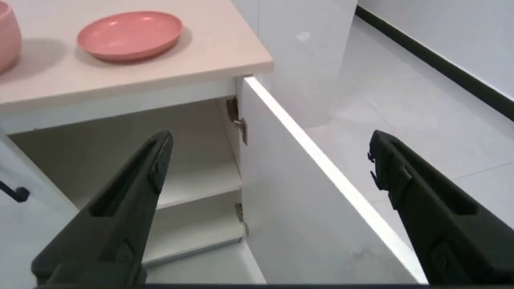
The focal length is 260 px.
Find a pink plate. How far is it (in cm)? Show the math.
Pixel: (132, 35)
Edge pixels: (78, 42), (182, 30)
Apparent size = √((182 − 78)² + (42 − 30)²) = 105 px
Physical size ≈ 15.9 cm
Distance from the camera = focal length × physical size ÷ apparent size = 260 × 15.9 ÷ 105 = 39.4 cm
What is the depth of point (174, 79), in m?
0.368
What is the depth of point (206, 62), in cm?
38.1
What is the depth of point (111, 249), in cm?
6.7
